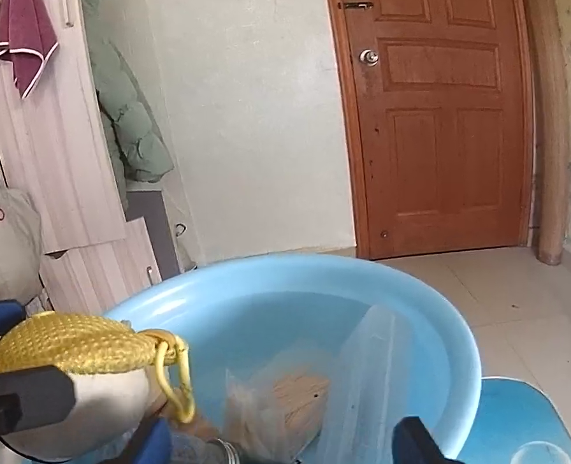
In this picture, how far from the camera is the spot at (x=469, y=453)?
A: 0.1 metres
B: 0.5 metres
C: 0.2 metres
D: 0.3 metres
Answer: C
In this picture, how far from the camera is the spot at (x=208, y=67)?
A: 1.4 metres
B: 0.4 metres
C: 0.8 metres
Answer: A
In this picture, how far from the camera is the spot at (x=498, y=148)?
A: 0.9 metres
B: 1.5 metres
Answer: B
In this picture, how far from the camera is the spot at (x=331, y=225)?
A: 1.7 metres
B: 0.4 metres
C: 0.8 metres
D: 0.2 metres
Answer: A
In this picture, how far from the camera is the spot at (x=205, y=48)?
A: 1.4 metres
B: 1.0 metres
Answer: A
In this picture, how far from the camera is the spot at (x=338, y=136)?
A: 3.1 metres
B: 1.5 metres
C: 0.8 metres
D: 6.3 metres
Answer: B
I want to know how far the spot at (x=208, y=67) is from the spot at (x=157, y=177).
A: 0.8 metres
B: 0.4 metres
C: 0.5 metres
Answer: C
